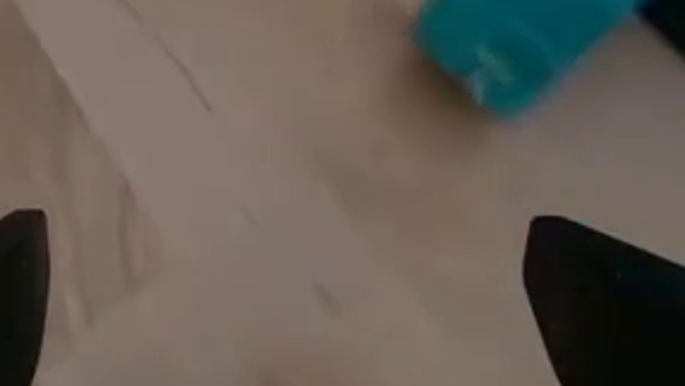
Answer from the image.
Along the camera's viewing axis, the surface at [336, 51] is 226 millimetres out.
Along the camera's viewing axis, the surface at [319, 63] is 224 millimetres out.
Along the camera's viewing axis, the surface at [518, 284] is 218 millimetres out.
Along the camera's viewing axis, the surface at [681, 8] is 239 millimetres out.
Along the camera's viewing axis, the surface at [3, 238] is 90 millimetres out.
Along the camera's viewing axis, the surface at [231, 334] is 204 millimetres out.
